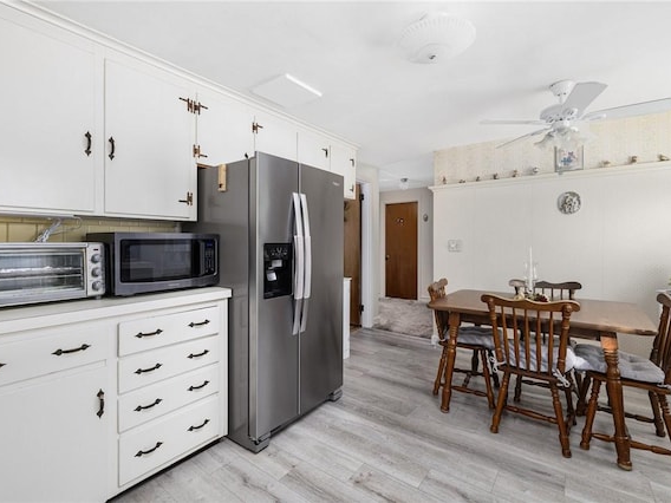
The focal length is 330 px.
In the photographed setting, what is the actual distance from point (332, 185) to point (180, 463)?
2029 mm

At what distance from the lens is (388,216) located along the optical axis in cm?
762

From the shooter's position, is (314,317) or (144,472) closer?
(144,472)

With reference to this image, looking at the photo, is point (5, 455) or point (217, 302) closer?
point (5, 455)

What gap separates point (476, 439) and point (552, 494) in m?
0.51

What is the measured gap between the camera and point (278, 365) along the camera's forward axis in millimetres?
2110

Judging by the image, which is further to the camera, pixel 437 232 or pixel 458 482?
pixel 437 232

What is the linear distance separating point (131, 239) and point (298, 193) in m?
1.00

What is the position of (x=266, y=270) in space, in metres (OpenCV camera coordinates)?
(-0.43, 0.12, 2.06)

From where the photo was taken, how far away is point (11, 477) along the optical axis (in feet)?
4.35

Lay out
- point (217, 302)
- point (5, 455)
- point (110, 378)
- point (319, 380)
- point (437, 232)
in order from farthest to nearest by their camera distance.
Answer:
point (437, 232) → point (319, 380) → point (217, 302) → point (110, 378) → point (5, 455)

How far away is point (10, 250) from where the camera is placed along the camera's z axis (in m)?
1.51

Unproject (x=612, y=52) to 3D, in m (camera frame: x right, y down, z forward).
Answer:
(1.74, -1.25, 2.01)

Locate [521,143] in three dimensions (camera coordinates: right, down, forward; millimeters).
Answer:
(2140, -1242, 3698)

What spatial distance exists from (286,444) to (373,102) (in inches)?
106

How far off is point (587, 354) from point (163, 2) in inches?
127

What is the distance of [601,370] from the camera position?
196cm

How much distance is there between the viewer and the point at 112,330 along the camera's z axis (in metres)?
1.61

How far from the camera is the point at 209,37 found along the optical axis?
1946mm

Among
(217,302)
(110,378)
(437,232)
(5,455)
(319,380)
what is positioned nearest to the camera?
(5,455)

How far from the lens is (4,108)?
5.31 feet

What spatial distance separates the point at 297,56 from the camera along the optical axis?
2.12m

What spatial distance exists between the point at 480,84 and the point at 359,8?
4.02 feet
